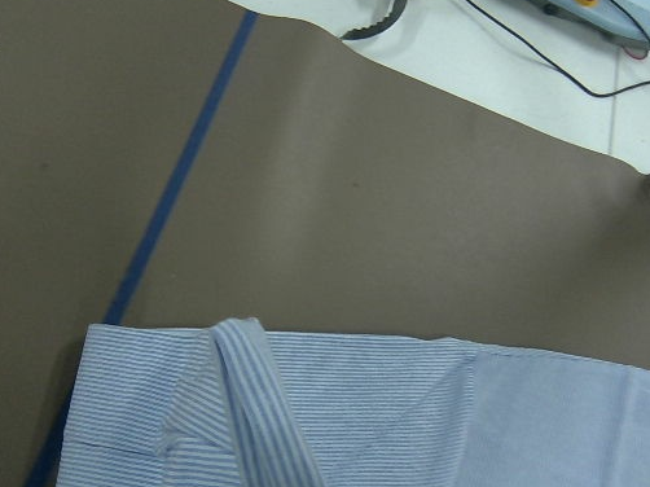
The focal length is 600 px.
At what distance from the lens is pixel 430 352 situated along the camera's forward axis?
40.6 cm

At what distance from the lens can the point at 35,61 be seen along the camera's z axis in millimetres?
382

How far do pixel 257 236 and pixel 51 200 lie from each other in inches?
5.23

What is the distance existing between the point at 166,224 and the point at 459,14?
0.383 meters

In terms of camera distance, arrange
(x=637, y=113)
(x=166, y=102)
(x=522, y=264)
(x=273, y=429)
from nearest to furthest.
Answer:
(x=273, y=429)
(x=166, y=102)
(x=522, y=264)
(x=637, y=113)

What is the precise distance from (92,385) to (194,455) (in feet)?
0.257

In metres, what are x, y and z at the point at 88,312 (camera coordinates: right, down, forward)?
(-0.141, 0.041, 0.354)

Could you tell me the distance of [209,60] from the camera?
43.6 centimetres

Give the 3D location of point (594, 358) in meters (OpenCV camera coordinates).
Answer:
(0.212, 0.090, 0.477)

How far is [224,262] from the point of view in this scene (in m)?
0.401

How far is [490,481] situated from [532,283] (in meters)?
0.169

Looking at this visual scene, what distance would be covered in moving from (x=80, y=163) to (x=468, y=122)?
1.022 feet

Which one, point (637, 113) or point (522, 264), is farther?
point (637, 113)

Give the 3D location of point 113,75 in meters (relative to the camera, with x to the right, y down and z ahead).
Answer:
(-0.141, -0.111, 0.401)

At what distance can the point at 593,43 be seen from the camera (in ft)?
2.397

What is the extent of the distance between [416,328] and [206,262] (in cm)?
16.6

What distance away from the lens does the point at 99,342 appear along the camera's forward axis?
335 mm

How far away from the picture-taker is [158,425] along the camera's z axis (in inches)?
12.50

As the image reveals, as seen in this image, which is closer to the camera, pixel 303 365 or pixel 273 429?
pixel 273 429

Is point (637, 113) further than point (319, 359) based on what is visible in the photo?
Yes

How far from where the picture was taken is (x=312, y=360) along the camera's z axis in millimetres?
382

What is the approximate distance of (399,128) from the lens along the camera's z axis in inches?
19.52

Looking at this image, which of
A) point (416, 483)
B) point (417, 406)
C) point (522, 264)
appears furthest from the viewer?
point (522, 264)
